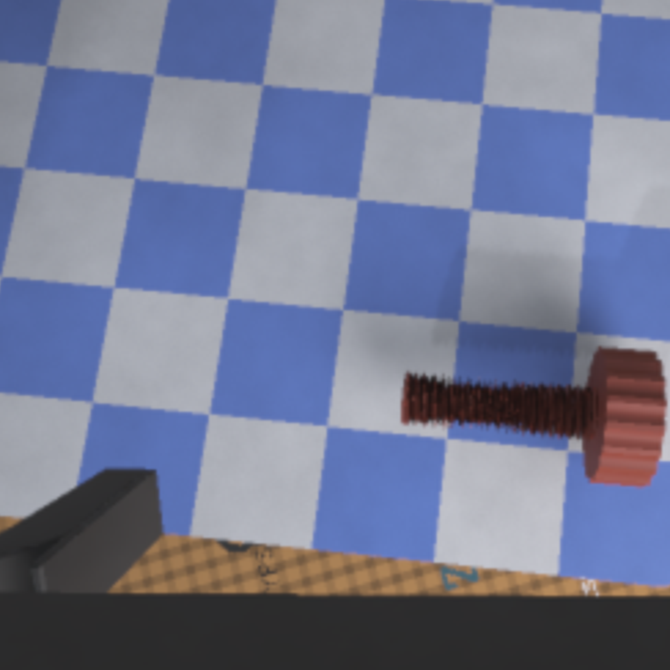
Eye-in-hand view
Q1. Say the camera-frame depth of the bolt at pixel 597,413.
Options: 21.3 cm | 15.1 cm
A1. 21.3 cm

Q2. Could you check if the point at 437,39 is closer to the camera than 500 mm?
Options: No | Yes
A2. Yes

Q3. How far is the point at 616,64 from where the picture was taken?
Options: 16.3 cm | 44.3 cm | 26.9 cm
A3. 26.9 cm

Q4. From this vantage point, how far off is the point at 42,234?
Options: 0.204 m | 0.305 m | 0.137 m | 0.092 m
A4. 0.305 m

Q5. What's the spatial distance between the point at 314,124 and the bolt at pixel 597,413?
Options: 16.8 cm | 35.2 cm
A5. 16.8 cm

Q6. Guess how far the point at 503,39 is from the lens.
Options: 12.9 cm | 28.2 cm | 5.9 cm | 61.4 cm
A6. 28.2 cm

